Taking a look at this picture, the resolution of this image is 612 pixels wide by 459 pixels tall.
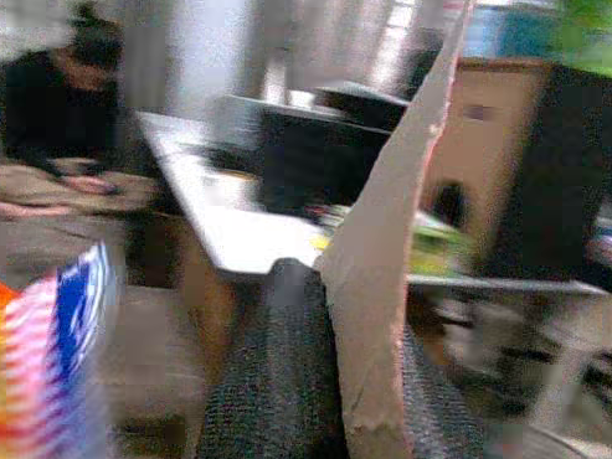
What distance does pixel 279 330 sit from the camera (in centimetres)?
6.9

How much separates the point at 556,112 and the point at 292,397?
0.91 meters

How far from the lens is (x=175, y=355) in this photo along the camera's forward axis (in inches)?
38.81

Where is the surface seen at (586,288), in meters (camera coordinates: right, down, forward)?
(0.550, 0.116, 0.999)

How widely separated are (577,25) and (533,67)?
15.6 cm

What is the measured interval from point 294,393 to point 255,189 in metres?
1.02

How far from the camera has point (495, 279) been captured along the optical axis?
0.91 meters

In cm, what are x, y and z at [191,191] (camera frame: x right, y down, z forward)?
(-24.1, -7.9, 104.7)

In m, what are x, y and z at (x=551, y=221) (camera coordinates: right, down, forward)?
(0.439, -0.014, 0.912)

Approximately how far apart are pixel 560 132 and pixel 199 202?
655 millimetres

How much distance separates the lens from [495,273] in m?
0.91

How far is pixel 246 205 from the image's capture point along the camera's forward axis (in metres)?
1.05

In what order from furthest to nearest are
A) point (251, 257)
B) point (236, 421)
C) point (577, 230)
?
point (577, 230), point (251, 257), point (236, 421)

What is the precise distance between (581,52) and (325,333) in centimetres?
97.6

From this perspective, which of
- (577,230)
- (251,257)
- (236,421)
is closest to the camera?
(236,421)

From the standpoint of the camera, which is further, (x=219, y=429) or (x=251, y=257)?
(x=251, y=257)

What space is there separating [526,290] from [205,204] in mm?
630

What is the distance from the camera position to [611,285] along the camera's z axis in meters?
0.95

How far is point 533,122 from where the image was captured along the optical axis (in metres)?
0.83

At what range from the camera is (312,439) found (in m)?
0.06

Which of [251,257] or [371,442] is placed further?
[251,257]

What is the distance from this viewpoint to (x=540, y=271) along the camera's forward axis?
3.113 feet

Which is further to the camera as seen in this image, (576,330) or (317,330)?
(576,330)
